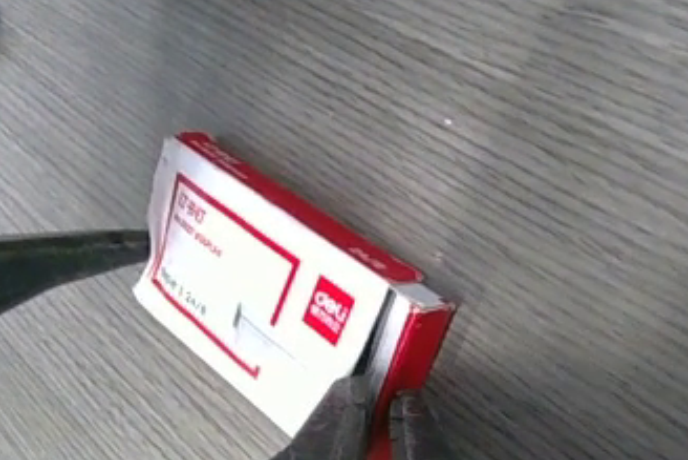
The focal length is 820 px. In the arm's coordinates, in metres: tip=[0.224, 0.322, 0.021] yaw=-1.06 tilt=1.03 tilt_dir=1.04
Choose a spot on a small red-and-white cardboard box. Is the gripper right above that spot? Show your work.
Small red-and-white cardboard box: at (269, 288)
Spot straight below the gripper: (376, 403)
Offset right in the image ≈ -0.024 m
Offset up in the image ≈ 0.020 m
Image right, in the arm's axes = (cos(yaw), sin(yaw)) = (cos(-1.06), sin(-1.06)) = (0.489, -0.872)
Image up, in the arm's axes = (-sin(yaw), cos(yaw)) = (0.872, 0.489)
Move = offset right · image right + offset up · image up = -0.024 · (0.489, -0.872) + 0.020 · (0.872, 0.489) = (0.006, 0.031) m
New position = tip + move = (0.224, 0.322) + (0.006, 0.031) = (0.230, 0.353) m
Distance to move = √(0.006² + 0.031²) = 0.032 m
Lined up (within 0.02 m)? 0.032 ≥ 0.02, so no
